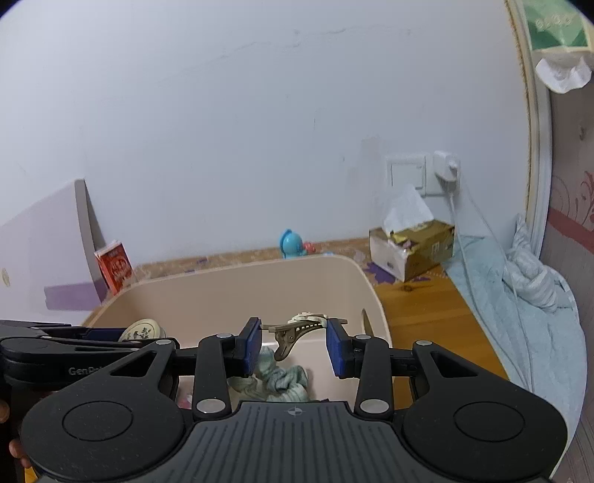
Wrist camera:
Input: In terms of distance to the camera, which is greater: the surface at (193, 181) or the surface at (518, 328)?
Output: surface at (193, 181)
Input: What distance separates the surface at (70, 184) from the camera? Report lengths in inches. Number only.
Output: 22.1
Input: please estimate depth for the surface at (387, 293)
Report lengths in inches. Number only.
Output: 16.4
